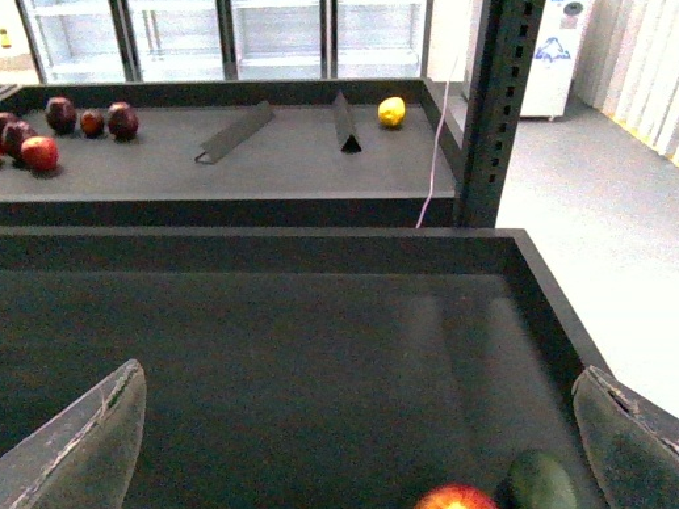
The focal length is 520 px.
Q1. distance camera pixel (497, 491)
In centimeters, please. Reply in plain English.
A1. 49.9cm, roughly.

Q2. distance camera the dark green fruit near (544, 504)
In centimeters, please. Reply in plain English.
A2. 44.6cm, roughly.

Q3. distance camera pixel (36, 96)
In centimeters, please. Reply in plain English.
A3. 144.1cm, roughly.

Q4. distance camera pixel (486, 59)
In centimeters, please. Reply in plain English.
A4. 69.7cm, roughly.

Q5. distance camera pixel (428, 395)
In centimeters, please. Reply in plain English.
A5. 60.8cm, roughly.

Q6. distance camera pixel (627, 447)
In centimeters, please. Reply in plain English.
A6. 8.6cm, roughly.

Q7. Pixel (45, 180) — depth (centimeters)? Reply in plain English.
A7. Roughly 107.3cm from the viewpoint.

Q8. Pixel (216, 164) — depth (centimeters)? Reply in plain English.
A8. 114.0cm or so.

